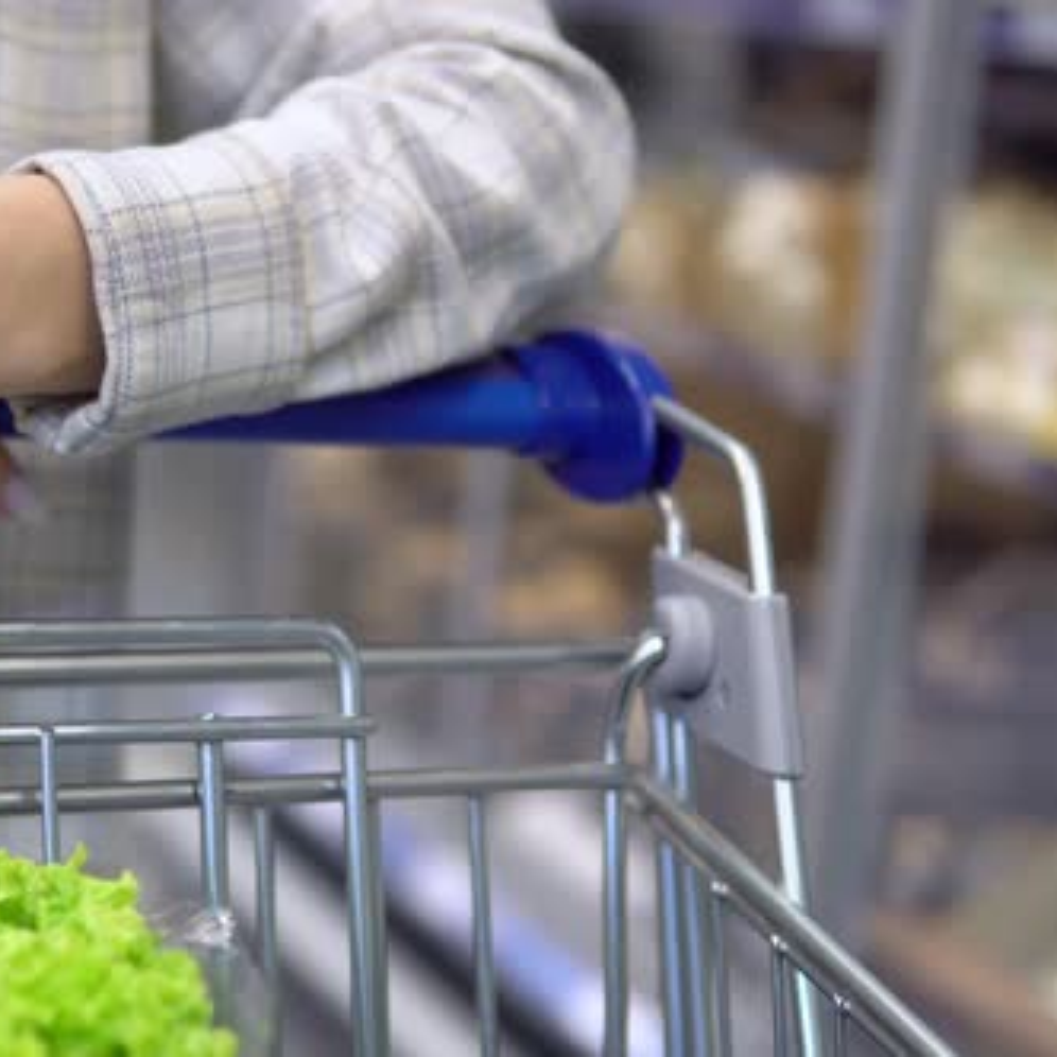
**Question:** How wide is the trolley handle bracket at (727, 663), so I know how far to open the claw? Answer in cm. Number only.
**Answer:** 4.3

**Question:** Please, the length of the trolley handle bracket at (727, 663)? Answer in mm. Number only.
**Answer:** 73

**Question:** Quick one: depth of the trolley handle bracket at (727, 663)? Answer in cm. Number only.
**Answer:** 89.9

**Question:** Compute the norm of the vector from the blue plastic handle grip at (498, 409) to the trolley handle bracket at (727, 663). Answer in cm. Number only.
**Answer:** 11.1

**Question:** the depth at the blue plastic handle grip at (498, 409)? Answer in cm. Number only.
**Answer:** 94.9

